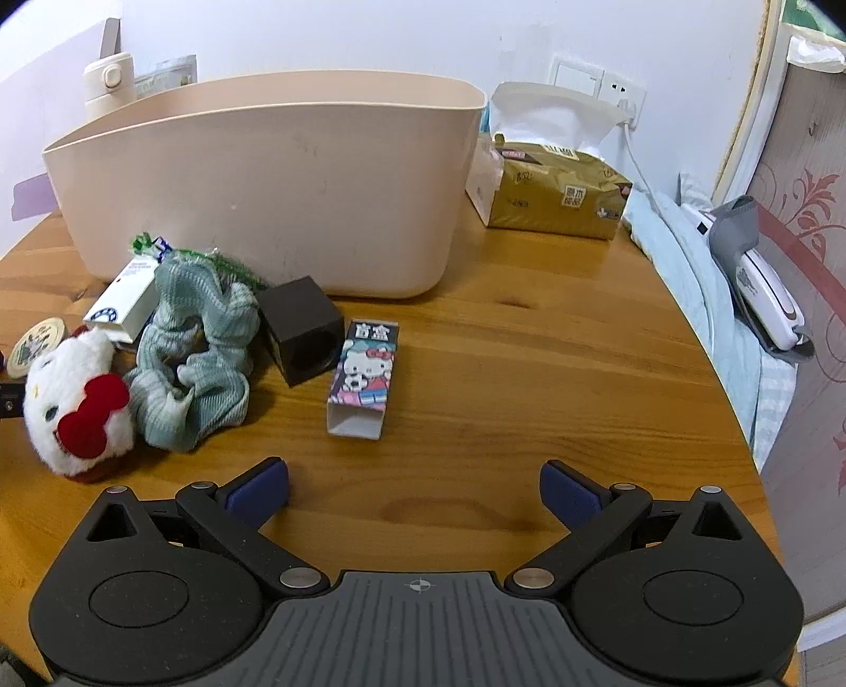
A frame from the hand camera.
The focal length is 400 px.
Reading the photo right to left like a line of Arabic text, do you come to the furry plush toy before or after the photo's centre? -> After
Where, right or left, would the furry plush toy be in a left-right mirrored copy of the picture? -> Right
